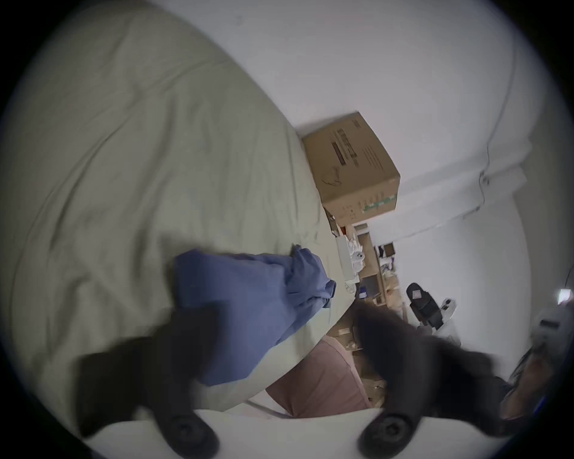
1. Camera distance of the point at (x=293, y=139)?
about 0.924 metres
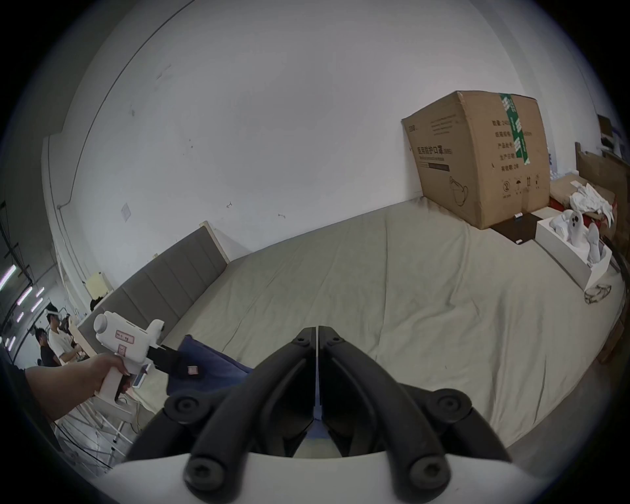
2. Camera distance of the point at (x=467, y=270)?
about 0.398 metres
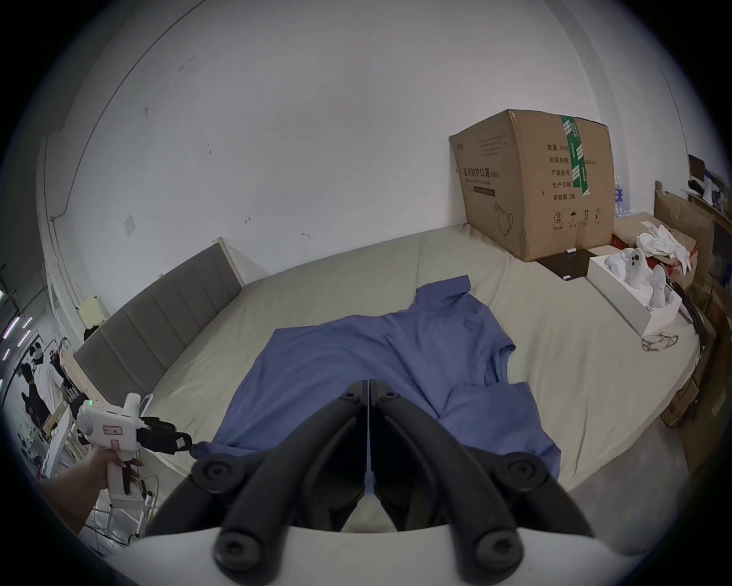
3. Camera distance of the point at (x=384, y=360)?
about 0.431 metres
